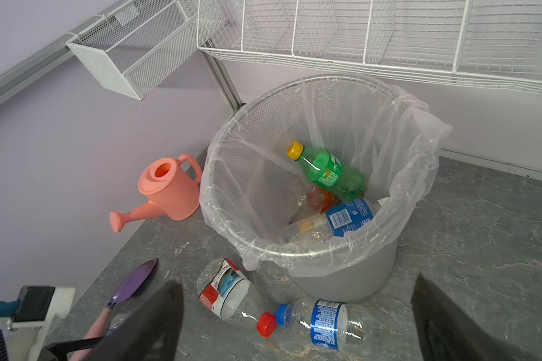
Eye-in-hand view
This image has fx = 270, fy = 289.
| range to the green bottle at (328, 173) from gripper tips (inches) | 15.4 |
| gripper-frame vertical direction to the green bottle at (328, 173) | down |
